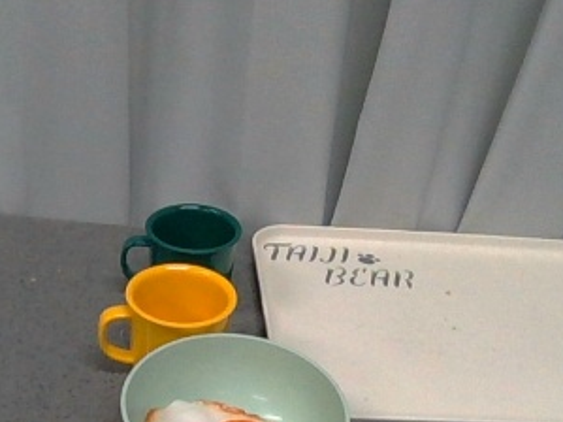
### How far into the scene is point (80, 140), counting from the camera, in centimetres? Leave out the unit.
69

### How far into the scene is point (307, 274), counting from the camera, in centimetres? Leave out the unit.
68

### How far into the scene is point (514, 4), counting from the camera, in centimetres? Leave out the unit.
68

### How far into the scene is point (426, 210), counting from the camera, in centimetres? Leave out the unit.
75

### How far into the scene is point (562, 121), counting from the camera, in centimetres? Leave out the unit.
70

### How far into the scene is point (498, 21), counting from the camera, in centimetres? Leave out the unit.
68

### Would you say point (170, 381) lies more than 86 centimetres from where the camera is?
nope

